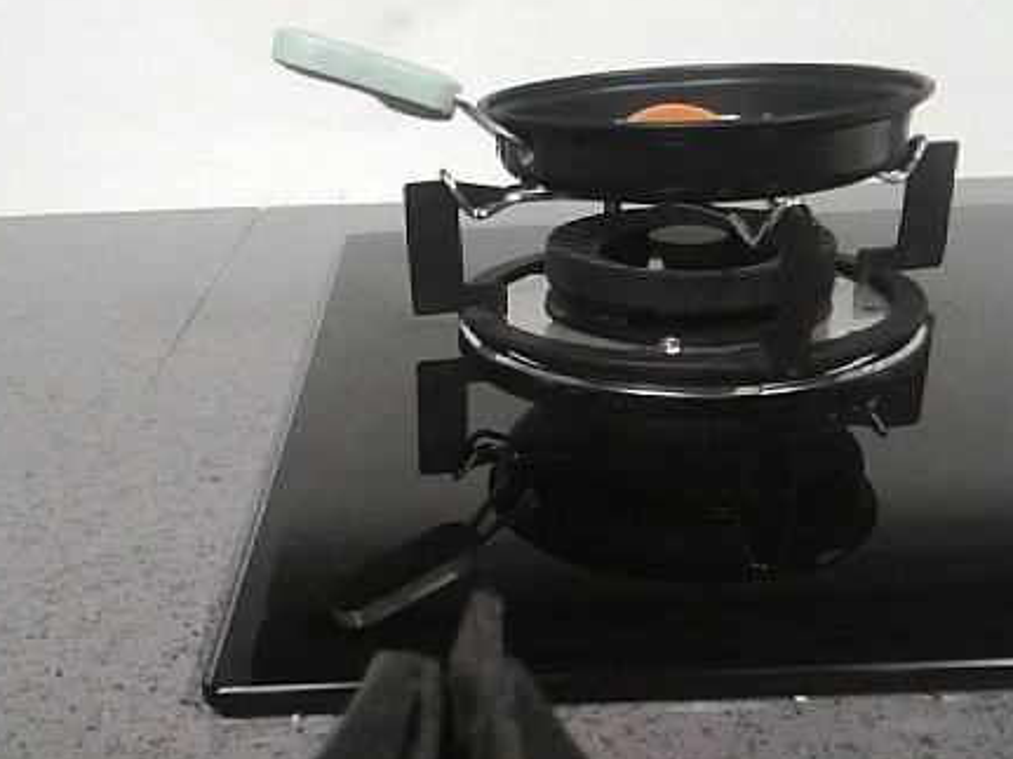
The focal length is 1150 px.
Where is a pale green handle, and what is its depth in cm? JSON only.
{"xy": [367, 74], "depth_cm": 37.6}
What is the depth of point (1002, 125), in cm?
70.2
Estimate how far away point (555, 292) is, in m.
0.443
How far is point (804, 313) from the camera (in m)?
0.392
